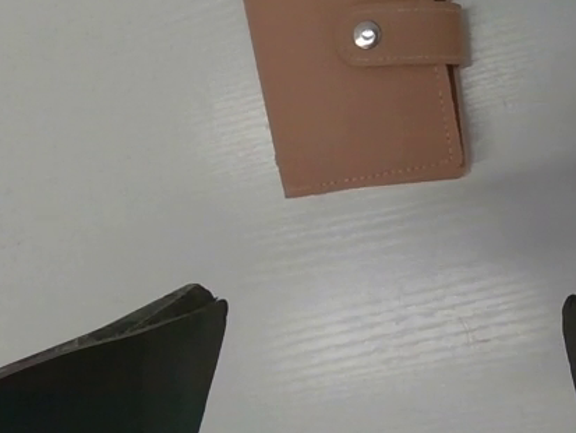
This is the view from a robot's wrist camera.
- the depth at the spot at (x=264, y=137)? Reply in plain English.
- It's 26.2 cm away.
- What depth would a depth sensor at the camera report for the spot at (x=377, y=382)? Reply in plain English.
- About 26.5 cm.
- Please estimate how far the spot at (x=264, y=137) lies from the spot at (x=103, y=218). Reply in plain English.
- Straight line: 9.2 cm.
- What is the distance between the camera and the spot at (x=103, y=218)? Reply in plain English.
- Maybe 30.2 cm.
- Do you think the spot at (x=393, y=219) or the spot at (x=258, y=432) is closer to the camera? Reply in plain English.
- The spot at (x=393, y=219) sits closer.
- So how far away from us is the spot at (x=463, y=324) in this picture? Reply in plain English.
- The spot at (x=463, y=324) sits about 24.5 cm away.
